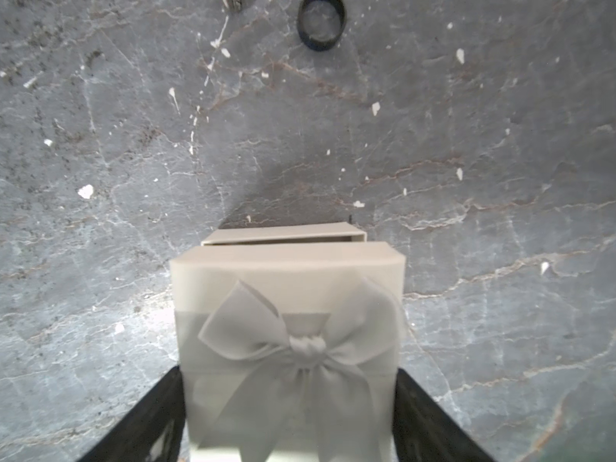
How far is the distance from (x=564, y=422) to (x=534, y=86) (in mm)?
209

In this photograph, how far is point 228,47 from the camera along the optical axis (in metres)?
0.127

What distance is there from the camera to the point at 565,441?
194 mm

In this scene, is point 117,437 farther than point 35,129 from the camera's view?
No

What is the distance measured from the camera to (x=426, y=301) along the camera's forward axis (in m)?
0.163

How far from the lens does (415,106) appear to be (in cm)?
14.4

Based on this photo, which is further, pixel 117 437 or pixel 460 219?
pixel 460 219

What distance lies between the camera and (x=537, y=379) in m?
0.182

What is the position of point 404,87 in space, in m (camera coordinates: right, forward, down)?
(0.051, 0.142, -0.072)

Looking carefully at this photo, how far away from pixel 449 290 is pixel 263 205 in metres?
0.123

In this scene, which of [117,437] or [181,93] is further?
[181,93]

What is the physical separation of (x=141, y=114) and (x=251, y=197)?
67mm

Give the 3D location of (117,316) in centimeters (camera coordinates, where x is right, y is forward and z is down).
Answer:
(-10.8, 13.9, 4.5)

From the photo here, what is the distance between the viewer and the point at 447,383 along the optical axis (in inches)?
6.85

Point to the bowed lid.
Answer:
(287, 303)

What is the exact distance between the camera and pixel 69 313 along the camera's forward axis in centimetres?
13.5

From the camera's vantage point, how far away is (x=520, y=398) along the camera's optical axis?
0.183 meters

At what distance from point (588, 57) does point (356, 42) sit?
13.2 centimetres

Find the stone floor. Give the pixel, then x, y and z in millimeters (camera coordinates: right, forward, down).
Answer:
(515,159), at (119, 156, -38)
